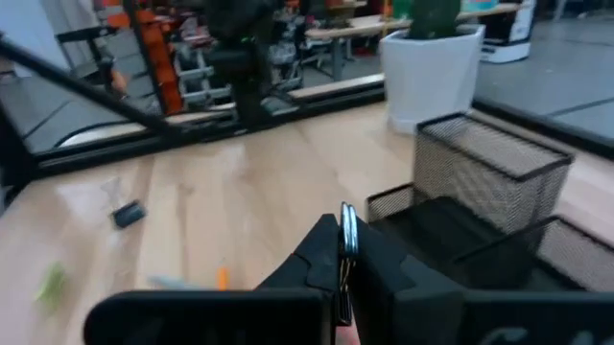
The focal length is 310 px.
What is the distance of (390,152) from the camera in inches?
17.32

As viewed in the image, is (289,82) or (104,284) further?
(289,82)

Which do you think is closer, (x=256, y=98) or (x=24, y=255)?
(x=24, y=255)

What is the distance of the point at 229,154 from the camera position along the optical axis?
0.484m

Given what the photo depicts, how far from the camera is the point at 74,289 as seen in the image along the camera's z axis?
0.915ft

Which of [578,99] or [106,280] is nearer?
[106,280]

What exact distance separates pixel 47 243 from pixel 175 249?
0.155m

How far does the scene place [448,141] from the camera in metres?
0.241

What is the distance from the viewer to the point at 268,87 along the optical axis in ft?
1.760

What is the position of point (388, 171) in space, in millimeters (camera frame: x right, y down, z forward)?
(102, -4, 398)

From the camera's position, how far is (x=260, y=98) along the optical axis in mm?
533

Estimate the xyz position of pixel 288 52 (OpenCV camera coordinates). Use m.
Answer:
(-0.133, -0.807, 2.051)

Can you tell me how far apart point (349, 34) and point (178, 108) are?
1367mm

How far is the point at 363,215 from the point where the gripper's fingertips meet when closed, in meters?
0.226

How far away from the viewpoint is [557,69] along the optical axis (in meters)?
3.168

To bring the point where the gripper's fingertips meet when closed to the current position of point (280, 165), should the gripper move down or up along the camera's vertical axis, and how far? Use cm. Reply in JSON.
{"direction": "up", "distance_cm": 3.1}

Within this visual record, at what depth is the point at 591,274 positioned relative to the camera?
211mm

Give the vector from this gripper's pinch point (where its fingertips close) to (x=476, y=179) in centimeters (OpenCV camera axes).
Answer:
(11.2, -1.4, 11.7)

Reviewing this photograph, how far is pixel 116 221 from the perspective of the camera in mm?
347

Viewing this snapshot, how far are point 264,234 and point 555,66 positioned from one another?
4161mm

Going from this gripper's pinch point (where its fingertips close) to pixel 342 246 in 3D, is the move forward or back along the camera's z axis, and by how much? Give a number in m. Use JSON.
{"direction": "back", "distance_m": 0.021}

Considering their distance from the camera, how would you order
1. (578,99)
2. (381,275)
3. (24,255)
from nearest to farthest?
(381,275)
(24,255)
(578,99)

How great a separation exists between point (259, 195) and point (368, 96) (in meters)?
0.340

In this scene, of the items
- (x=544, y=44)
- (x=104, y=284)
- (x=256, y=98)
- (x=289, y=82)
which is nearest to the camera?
(x=104, y=284)

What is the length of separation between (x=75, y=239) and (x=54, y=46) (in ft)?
16.150

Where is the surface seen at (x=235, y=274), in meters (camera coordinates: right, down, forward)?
(-0.065, 0.090, 0.277)

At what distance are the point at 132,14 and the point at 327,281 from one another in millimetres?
2485
